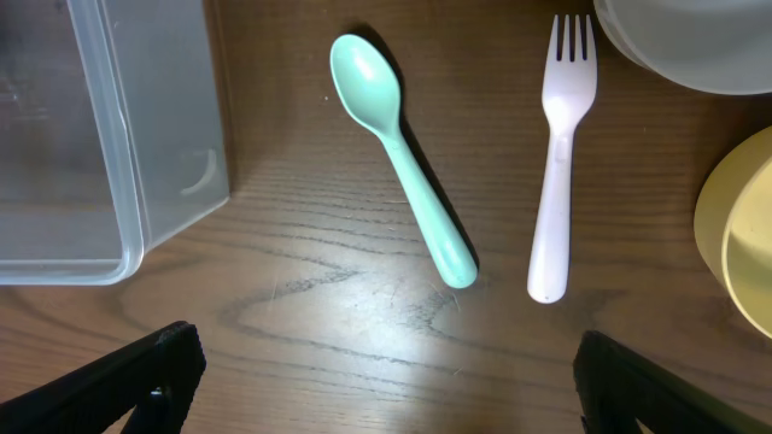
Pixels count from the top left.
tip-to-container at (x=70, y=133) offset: Left 0.21 metres, up 0.01 metres, forward 0.19 metres.
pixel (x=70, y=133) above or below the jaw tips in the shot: Above.
